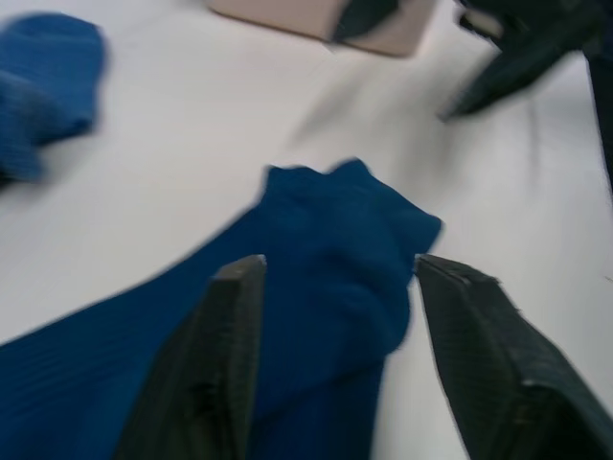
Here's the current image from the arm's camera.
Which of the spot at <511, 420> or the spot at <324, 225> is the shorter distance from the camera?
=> the spot at <511, 420>
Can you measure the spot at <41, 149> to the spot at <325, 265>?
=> approx. 0.181 metres
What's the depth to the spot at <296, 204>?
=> approx. 0.199 metres
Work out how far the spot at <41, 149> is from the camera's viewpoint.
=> approx. 0.218 metres
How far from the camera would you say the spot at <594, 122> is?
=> approx. 0.307 metres
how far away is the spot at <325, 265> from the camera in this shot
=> approx. 0.170 metres
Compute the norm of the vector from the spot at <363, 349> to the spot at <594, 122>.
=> approx. 0.300 metres
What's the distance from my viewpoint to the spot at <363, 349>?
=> approx. 0.149 metres
